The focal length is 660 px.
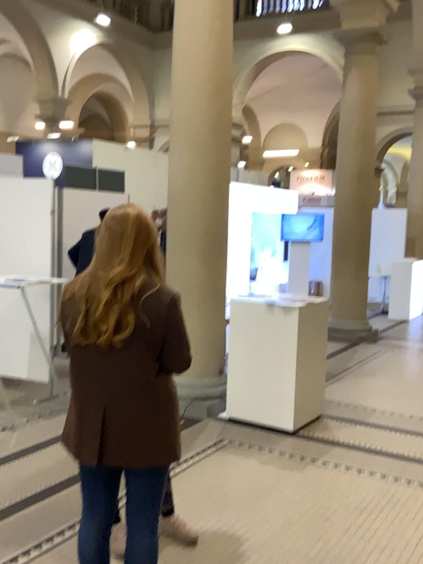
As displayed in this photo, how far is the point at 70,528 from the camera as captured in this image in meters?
3.45

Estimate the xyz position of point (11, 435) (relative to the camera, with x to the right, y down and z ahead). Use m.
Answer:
(-1.50, 1.15, 5.00)

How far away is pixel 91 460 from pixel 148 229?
837 mm

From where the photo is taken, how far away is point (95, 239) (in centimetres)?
239

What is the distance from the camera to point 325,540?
3386 millimetres

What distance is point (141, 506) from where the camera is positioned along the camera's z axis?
240cm

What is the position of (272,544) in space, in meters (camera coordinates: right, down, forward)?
(0.31, 1.32, 3.34)

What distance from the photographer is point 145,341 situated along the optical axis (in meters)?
2.28

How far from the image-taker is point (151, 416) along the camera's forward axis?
7.67 ft

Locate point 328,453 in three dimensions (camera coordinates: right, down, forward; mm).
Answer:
(820, 1203, 4636)

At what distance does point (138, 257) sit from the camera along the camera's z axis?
7.64 feet

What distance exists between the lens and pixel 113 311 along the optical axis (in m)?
2.26

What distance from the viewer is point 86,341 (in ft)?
7.59
